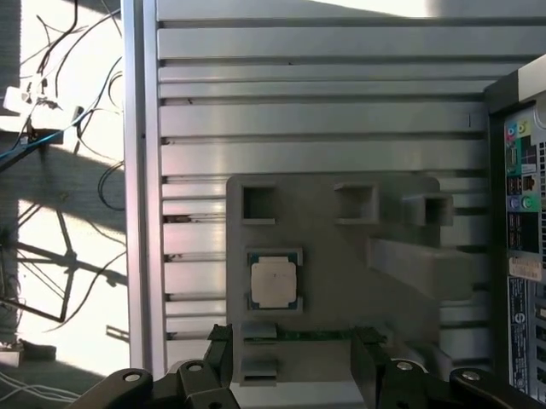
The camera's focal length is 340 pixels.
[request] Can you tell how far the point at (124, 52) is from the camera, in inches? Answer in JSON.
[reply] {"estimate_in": 13.4}
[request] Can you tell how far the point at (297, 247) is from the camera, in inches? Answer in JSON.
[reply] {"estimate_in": 13.3}
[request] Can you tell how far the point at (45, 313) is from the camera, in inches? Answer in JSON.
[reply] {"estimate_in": 45.4}
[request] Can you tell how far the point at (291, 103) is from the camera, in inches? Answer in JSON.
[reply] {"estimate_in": 13.6}
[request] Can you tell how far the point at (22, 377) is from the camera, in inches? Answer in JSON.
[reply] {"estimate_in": 45.4}
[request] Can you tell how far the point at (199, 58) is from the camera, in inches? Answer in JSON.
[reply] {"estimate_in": 13.5}
